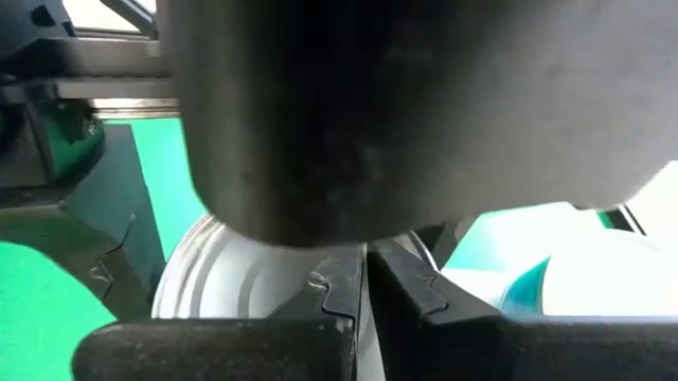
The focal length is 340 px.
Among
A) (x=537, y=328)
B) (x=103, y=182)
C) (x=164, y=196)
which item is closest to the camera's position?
(x=537, y=328)

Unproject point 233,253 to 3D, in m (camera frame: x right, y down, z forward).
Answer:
(-0.030, 0.018, 0.098)

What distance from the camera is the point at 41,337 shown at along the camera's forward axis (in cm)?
24.8

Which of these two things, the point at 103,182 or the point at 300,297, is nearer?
the point at 300,297

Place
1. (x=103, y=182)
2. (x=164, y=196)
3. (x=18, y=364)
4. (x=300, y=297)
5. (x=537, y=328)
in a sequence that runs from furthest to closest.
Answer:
(x=164, y=196)
(x=18, y=364)
(x=103, y=182)
(x=300, y=297)
(x=537, y=328)

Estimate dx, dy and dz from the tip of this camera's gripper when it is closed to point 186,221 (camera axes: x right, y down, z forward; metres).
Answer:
(-0.147, 0.008, 0.198)

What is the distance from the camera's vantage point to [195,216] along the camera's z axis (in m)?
0.311

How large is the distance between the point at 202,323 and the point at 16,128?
2.54 inches

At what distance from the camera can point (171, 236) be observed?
0.298 metres

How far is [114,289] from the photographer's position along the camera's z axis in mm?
95

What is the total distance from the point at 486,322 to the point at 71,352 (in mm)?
312

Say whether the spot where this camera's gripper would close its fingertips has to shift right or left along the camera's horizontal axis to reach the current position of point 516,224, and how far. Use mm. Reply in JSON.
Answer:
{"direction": "right", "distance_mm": 174}

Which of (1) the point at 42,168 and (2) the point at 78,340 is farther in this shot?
(2) the point at 78,340

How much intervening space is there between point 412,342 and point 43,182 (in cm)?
8.2

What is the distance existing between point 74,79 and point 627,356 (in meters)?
0.112

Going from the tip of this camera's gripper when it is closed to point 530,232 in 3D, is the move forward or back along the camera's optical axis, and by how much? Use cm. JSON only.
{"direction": "forward", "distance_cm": 24.6}

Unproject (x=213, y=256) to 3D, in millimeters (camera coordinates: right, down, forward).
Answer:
(-35, 18, 96)

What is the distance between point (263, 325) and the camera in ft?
0.117

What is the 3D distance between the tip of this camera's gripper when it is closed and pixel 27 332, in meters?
0.288

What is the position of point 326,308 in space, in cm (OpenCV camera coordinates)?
(-0.2, 2.1, 6.0)

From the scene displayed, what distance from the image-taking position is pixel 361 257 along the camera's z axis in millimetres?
86

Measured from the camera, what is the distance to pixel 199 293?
95mm

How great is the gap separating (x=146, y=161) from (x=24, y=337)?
16.4 centimetres

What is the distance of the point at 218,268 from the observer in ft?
0.316

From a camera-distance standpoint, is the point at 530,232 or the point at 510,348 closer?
the point at 510,348

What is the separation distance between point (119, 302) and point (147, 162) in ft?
0.886

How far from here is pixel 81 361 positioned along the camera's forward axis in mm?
35
